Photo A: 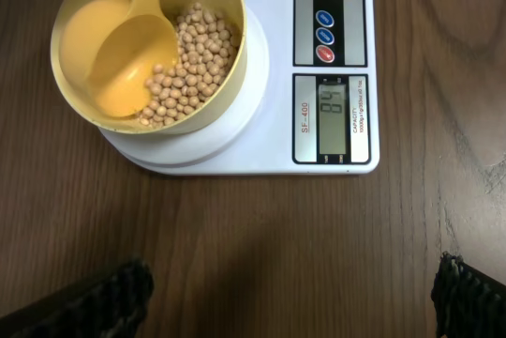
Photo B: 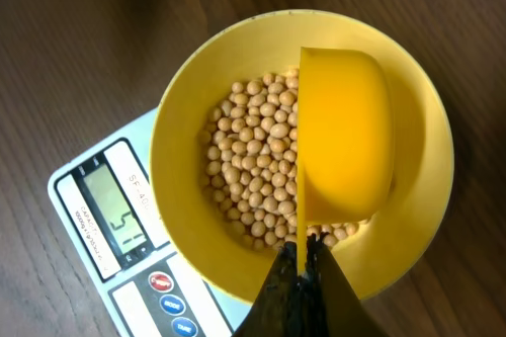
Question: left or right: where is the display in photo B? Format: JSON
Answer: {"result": "left"}

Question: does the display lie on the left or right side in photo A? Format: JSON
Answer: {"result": "right"}

